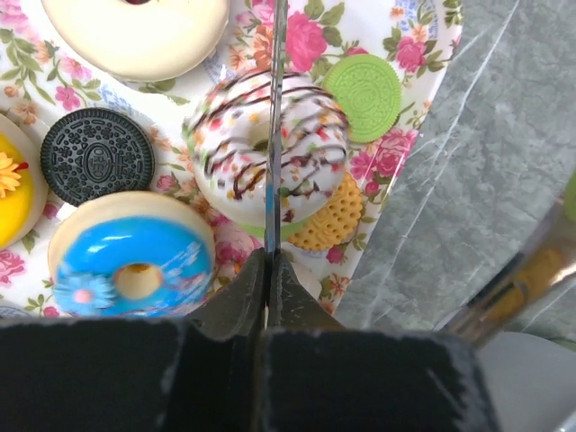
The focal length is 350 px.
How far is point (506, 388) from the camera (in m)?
0.189
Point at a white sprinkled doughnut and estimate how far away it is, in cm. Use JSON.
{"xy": [225, 153], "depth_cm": 14.0}
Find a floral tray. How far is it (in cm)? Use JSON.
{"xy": [409, 63], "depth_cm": 18.9}
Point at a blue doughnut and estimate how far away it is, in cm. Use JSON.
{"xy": [130, 262], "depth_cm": 14.2}
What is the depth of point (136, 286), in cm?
15.2
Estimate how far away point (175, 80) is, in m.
0.165
